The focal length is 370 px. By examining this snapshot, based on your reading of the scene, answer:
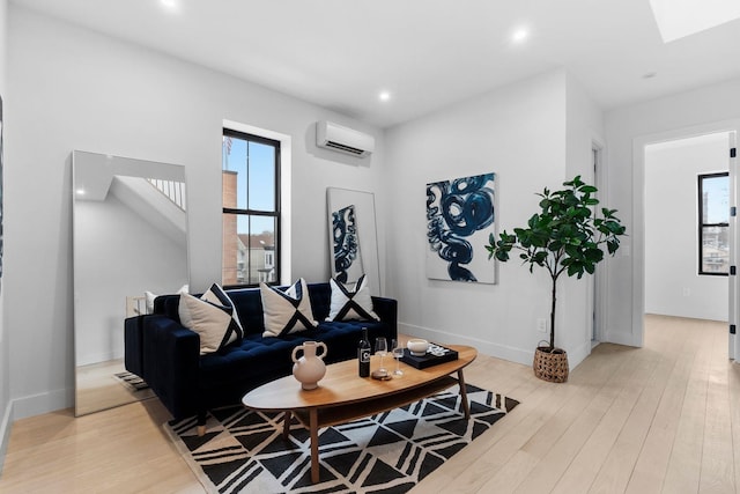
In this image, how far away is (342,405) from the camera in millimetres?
2041

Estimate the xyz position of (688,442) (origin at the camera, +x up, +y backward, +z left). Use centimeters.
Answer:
(-117, -220, -190)

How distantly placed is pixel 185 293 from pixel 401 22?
251cm

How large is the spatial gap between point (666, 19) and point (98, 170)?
446cm

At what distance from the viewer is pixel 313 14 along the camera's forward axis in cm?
261

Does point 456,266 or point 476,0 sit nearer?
point 476,0

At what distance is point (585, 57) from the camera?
10.4 feet

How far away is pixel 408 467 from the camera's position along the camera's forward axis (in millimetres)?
1962

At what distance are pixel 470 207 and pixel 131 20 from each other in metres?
3.34

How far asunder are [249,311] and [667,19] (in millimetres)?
4081

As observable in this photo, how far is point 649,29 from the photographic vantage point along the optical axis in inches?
110

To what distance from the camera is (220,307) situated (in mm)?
2707

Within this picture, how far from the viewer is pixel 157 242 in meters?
2.98

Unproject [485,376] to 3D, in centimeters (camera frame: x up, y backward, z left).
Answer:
(-115, -328, -102)

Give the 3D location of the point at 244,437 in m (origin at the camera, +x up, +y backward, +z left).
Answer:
(-1.17, -2.27, 0.77)

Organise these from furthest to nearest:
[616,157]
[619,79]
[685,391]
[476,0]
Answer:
[616,157] > [619,79] > [685,391] > [476,0]

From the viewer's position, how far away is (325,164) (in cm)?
425

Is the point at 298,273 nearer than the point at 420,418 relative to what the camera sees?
No

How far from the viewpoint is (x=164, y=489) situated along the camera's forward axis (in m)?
1.80

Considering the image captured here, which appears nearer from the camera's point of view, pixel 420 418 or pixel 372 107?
pixel 420 418

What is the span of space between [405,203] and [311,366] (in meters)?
3.08

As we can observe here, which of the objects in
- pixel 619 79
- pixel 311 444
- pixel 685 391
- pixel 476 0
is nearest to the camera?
pixel 311 444

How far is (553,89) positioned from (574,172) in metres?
0.79
